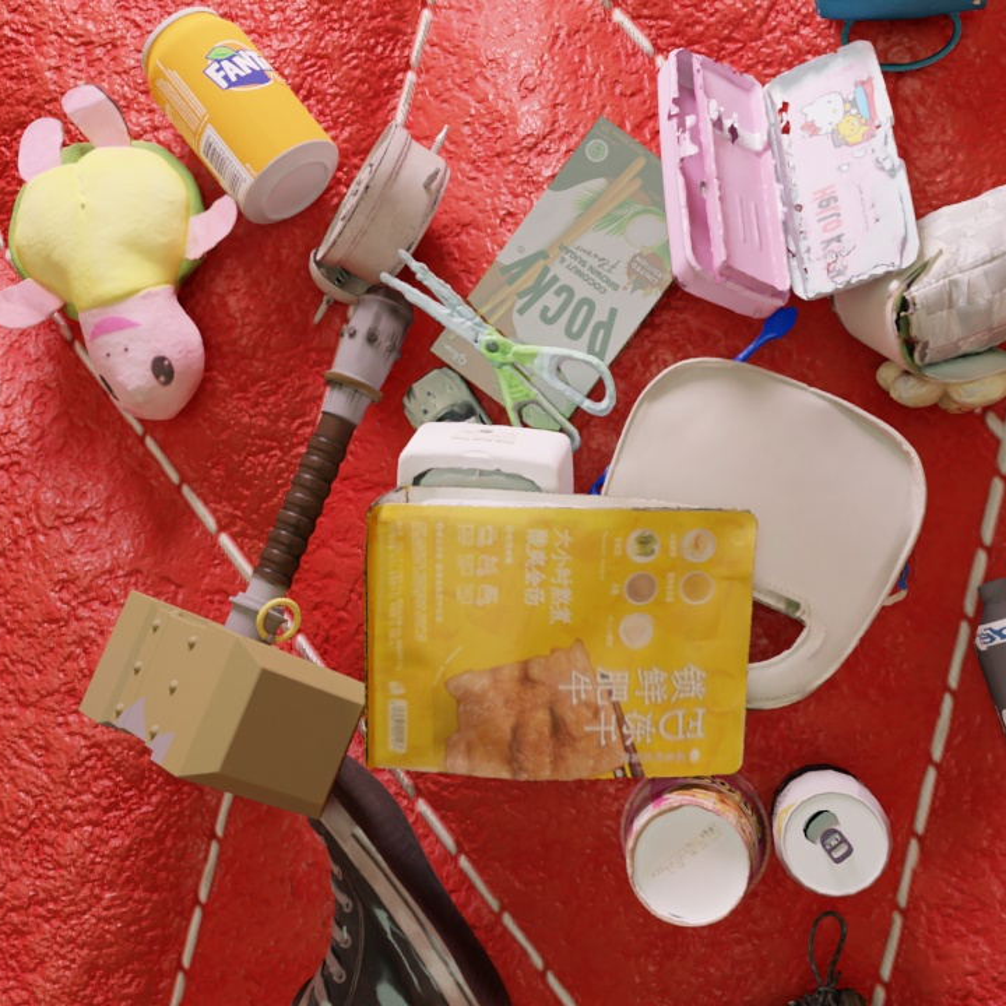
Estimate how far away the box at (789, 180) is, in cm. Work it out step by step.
Edge pixels: (815, 57), (815, 299)
Real size: about 14.9 cm
Apparent size = 299 - 57 = 242 px
Focal length: about 1280 px
Depth = focal length * real size / apparent size = 1280 * 14.9 / 242 = 78.8 cm
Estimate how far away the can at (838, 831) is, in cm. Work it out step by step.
Edge pixels: (831, 766), (831, 896)
Real size: about 7.6 cm
Apparent size = 896 - 766 = 130 px
Depth = focal length * real size / apparent size = 1280 * 7.6 / 130 = 74.8 cm
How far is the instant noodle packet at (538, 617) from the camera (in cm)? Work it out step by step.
Edge pixels: (366, 634), (749, 634)
Real size: about 22.7 cm
Apparent size = 749 - 366 = 383 px
Depth = focal length * real size / apparent size = 1280 * 22.7 / 383 = 75.9 cm
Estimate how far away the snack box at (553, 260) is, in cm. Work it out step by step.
Edge pixels: (659, 158), (484, 392)
Real size: about 19.2 cm
Apparent size = sqrt((659 - 484)^2 + (392 - 158)^2) = 292 px
Depth = focal length * real size / apparent size = 1280 * 19.2 / 292 = 84.2 cm
